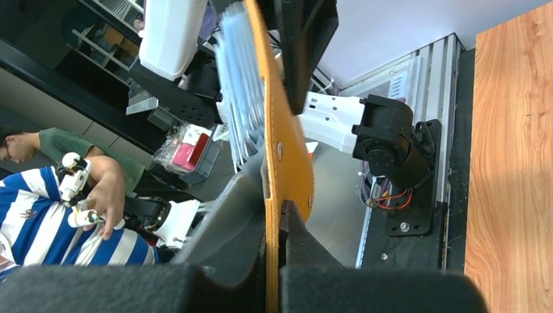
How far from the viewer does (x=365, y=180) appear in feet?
1.891

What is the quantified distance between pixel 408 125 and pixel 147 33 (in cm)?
33.4

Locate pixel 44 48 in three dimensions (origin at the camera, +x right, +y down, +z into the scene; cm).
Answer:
(-257.9, -120.0, 387.7)

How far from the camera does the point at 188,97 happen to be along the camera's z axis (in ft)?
1.475

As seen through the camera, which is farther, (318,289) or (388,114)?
(388,114)

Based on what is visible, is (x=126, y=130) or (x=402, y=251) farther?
(x=126, y=130)

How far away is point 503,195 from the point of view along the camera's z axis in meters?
0.390

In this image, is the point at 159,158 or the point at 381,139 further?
the point at 159,158

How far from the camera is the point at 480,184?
0.421m

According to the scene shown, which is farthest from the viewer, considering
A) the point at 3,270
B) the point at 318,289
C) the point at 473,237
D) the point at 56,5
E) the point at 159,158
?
the point at 56,5

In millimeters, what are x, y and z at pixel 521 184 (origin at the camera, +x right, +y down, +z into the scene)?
(292, 33, 381)

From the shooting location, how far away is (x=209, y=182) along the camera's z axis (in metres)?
3.506

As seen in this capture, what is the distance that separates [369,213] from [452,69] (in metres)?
0.296

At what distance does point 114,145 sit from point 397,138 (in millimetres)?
4257

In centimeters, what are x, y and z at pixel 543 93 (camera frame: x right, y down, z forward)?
(35.2, -8.4, 42.2)

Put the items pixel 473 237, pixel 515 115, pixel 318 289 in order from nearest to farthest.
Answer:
pixel 318 289 < pixel 473 237 < pixel 515 115

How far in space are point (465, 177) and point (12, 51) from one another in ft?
14.532

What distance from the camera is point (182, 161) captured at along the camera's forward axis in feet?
11.712

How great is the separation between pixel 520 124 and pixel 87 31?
482.7 centimetres

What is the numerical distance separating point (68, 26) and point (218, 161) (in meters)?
2.508

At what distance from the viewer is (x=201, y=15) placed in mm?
359

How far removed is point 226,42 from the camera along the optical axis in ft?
0.528

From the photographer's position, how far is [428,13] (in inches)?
23.88
